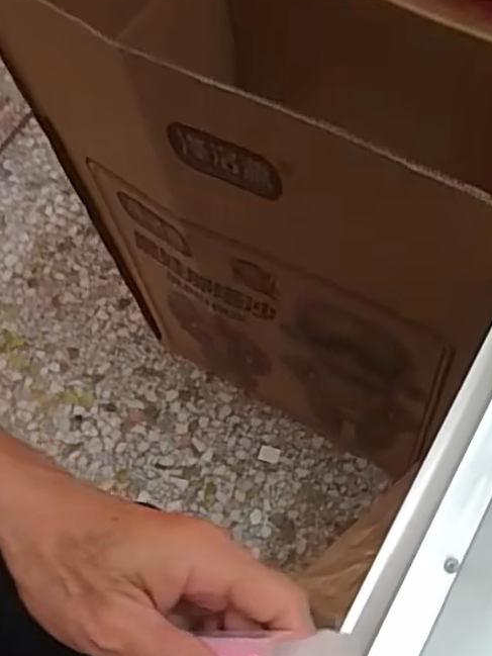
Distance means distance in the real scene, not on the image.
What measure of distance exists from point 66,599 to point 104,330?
3.301ft

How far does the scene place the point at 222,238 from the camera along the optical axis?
0.724 m

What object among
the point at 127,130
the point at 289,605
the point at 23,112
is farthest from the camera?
the point at 23,112

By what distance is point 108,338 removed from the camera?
1232 millimetres

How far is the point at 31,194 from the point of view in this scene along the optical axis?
4.611 ft

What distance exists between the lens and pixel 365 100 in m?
0.980

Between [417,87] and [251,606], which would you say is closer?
[251,606]

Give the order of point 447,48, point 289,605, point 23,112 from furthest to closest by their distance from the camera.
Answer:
point 23,112, point 447,48, point 289,605

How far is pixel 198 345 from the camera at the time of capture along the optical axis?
1.091 metres

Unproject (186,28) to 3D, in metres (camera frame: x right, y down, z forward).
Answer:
(-0.072, -0.392, 0.991)

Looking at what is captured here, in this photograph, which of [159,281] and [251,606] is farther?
[159,281]

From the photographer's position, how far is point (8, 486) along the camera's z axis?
0.293m

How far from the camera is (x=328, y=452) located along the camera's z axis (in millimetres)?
1069

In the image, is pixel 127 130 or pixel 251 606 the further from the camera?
pixel 127 130

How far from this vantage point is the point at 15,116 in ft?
4.893

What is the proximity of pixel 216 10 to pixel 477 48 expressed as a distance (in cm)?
36.6

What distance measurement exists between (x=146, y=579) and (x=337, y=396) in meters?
0.659

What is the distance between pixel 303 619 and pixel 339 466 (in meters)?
0.818

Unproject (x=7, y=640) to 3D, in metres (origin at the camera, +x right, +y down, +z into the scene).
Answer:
(-0.153, 0.204, 0.421)

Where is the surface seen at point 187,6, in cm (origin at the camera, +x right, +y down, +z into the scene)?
(-6.8, -40.8, 96.4)

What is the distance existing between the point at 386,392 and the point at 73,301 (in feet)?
2.256

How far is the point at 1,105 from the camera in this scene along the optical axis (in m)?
1.518

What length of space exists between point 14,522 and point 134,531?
0.170 feet
